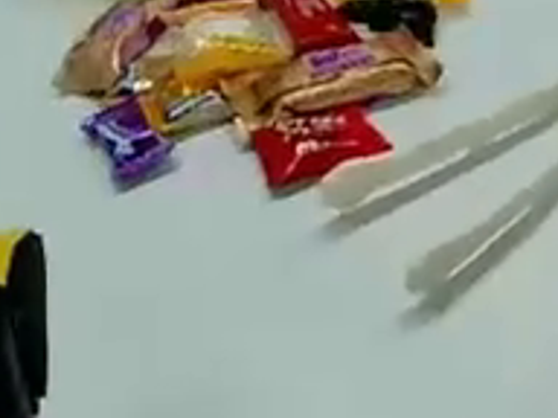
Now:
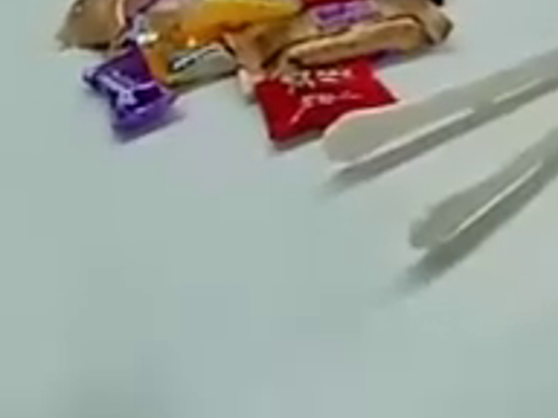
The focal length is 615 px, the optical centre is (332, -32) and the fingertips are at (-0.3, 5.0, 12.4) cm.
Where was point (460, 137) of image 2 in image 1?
[454, 181]
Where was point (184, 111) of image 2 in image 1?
[181, 161]
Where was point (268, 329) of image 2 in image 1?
[273, 375]
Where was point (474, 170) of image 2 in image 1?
[469, 214]
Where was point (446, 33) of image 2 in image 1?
[437, 75]
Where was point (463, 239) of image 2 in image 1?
[459, 282]
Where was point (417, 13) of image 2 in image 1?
[408, 56]
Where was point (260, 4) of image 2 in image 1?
[253, 50]
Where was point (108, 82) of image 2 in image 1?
[106, 132]
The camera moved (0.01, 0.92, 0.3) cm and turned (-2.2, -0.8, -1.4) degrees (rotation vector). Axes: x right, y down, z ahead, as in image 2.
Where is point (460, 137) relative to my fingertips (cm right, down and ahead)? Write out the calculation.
Same point in image 1: (454, 181)
Lens distortion: too large to triangulate
Depth ~ 19.9 cm
Right of the camera ~ 4.3 cm
Down from the camera ~ 5.7 cm
From the fingertips = (right, down, depth) - fingertips = (4.3, 5.7, 19.9) - (-0.3, 5.0, 12.4) = (4.6, 0.7, 7.5) cm
Between the fingers? no
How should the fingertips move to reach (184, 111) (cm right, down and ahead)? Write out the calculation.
Same point in image 1: (181, 161)
Lens distortion: too large to triangulate
Depth ~ 22.1 cm
Right of the camera ~ -5.5 cm
Down from the camera ~ 5.4 cm
From the fingertips = (right, down, depth) - fingertips = (-5.5, 5.4, 22.1) - (-0.3, 5.0, 12.4) = (-5.2, 0.4, 9.7) cm
Between the fingers? no
